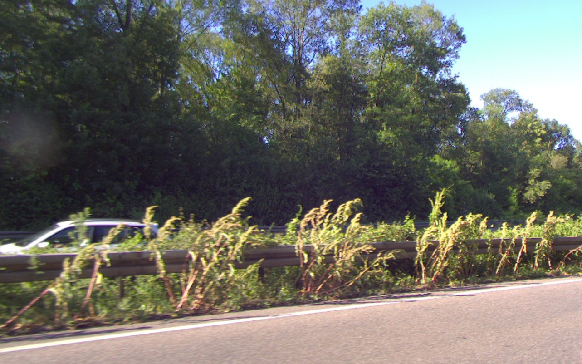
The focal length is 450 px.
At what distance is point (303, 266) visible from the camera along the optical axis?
7.36 meters

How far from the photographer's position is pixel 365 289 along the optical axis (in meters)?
6.64

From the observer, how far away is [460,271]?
8087 mm

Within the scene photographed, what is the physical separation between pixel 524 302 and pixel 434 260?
6.24ft

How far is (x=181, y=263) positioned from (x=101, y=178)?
847 inches

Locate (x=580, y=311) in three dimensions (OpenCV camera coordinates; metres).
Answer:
(3.74, 1.60, 5.43)

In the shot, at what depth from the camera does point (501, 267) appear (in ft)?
28.9

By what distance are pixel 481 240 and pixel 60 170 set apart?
24.5 metres

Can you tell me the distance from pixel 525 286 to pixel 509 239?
2263 millimetres

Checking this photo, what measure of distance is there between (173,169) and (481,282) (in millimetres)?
25778

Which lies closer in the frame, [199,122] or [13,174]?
[13,174]

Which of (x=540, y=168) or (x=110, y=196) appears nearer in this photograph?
(x=110, y=196)

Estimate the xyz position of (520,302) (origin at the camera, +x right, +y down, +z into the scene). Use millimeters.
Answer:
(3163, 1585, 5866)

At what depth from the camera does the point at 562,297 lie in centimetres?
627

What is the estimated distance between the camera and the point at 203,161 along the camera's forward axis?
28977mm

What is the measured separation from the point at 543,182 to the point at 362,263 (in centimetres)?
5983

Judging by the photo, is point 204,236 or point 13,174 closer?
point 204,236

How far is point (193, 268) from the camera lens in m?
6.80

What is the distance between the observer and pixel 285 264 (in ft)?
24.8

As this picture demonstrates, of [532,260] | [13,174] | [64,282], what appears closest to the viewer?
[64,282]

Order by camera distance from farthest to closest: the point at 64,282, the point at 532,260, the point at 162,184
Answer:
the point at 162,184 → the point at 532,260 → the point at 64,282

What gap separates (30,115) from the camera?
23.8 meters

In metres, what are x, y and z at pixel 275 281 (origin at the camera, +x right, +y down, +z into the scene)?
(-0.23, 1.43, 6.62)
